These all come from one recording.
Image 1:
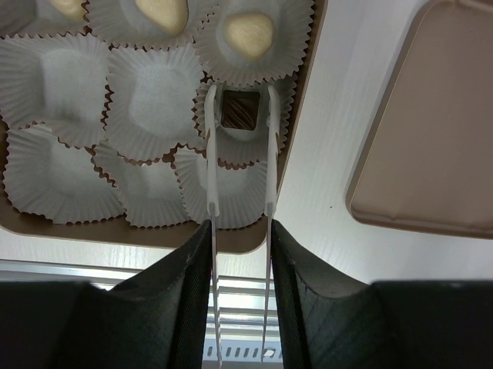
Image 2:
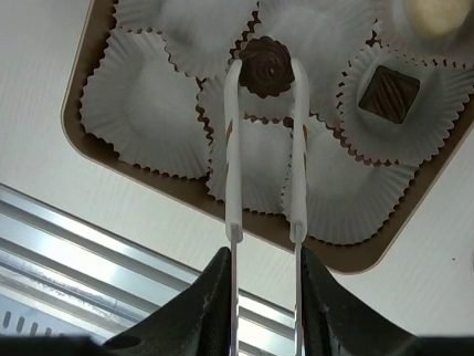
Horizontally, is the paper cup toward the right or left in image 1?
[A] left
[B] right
[A]
